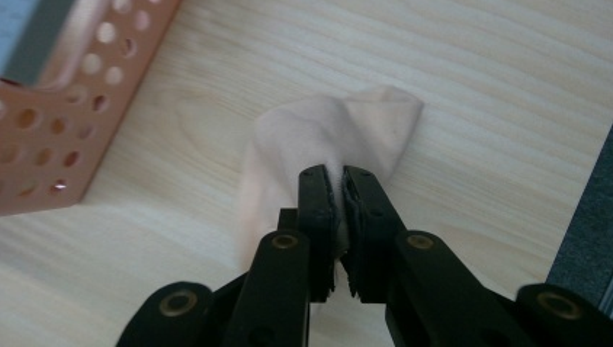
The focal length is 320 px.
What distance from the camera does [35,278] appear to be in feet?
0.56

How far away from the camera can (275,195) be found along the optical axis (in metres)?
0.16

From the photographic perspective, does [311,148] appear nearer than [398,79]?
Yes

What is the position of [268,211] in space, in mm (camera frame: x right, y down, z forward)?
(-19, 19, 160)

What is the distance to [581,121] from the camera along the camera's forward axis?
0.16 meters

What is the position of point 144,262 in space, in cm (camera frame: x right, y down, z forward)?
(-8.7, 4.8, 16.9)

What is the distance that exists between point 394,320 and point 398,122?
10.9cm

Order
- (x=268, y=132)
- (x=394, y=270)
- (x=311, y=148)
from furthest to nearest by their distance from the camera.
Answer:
(x=268, y=132) → (x=311, y=148) → (x=394, y=270)

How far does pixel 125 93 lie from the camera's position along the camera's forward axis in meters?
0.17

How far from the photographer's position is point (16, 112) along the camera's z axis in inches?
4.42

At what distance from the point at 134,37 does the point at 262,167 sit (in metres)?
0.09

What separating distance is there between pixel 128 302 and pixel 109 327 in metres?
0.02

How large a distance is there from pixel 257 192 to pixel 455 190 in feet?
0.34

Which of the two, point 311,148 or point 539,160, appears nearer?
point 311,148

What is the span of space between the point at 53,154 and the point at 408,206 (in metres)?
0.17

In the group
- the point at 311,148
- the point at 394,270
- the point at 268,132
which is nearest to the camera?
the point at 394,270

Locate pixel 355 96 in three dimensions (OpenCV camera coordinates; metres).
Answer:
(0.026, -0.041, 0.167)

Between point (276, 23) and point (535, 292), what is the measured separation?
164 millimetres

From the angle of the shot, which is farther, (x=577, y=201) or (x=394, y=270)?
(x=577, y=201)

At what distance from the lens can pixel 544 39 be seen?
164 mm

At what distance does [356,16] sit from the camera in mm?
169

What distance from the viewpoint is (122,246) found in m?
0.17

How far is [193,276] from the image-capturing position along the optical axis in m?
0.17
